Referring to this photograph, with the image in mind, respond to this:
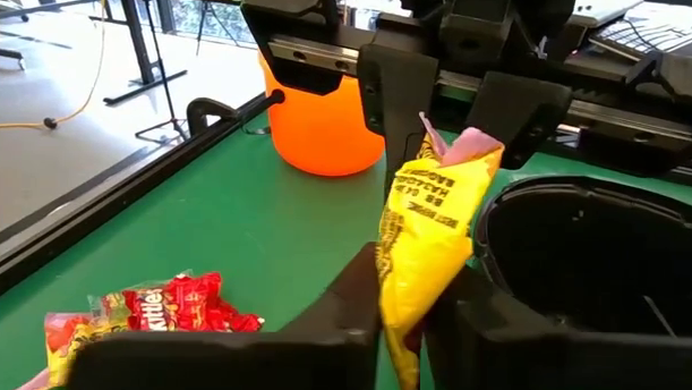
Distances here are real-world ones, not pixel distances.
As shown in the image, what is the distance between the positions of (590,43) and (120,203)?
37.05 inches

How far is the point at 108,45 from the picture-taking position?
3135mm

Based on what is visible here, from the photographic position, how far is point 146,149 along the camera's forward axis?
199.3 centimetres

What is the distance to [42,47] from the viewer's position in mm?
3035

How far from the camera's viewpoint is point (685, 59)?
0.108 m

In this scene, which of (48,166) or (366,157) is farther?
(48,166)

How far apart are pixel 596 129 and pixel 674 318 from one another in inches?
7.56

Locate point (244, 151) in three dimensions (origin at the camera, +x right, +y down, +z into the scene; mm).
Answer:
(-135, -58, 490)

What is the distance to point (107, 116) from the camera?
88.26 inches

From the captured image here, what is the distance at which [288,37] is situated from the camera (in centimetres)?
15.7

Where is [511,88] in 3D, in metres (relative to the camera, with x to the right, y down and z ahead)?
(0.054, -0.034, 0.118)

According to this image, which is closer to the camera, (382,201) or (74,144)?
(382,201)

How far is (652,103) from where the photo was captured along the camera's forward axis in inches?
5.01

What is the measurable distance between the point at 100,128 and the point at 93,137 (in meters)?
0.107

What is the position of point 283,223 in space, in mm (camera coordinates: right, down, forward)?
(-64, 30, 382)

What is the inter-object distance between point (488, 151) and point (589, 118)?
0.081 meters

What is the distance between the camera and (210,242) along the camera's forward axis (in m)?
0.354

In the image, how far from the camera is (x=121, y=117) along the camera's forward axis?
7.366 ft

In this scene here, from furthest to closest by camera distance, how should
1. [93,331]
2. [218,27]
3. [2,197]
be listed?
[218,27]
[2,197]
[93,331]

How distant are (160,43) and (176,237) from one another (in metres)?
3.634

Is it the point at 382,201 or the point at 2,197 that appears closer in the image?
the point at 382,201

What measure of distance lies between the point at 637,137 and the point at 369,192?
315 mm

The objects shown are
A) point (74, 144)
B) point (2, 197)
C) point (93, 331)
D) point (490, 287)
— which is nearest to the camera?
point (490, 287)
